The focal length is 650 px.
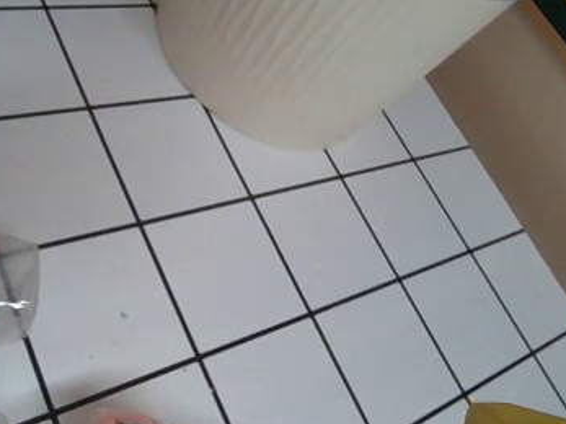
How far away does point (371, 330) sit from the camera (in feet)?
1.641

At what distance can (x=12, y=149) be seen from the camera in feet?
1.370

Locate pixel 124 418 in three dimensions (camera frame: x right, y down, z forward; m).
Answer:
(-0.080, 0.104, 0.319)

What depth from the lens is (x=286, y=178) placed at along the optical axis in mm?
535

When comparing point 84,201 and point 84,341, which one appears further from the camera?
point 84,201

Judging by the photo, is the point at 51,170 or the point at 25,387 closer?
the point at 25,387

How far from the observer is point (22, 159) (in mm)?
418

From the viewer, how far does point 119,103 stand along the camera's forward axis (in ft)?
1.587

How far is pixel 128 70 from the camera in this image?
19.87 inches

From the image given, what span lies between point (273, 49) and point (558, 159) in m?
0.381

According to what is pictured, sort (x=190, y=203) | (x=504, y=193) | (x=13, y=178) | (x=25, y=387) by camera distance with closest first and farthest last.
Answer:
(x=25, y=387) < (x=13, y=178) < (x=190, y=203) < (x=504, y=193)

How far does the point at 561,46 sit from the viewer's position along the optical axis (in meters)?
0.674

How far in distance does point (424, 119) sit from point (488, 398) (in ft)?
0.931

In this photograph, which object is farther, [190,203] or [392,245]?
[392,245]

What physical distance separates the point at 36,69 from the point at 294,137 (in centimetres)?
21.0

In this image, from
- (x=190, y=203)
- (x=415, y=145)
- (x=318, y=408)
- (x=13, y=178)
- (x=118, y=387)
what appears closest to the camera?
(x=118, y=387)

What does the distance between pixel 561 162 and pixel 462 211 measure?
5.63 inches

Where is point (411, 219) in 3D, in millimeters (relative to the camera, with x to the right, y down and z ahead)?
(113, 6, 588)

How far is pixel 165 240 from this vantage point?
445 mm

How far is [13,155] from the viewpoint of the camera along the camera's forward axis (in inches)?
16.39

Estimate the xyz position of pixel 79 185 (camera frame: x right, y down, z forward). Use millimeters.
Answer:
(-140, -18, 431)

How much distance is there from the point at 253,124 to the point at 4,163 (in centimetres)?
20.0

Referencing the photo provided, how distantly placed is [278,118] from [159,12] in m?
0.141
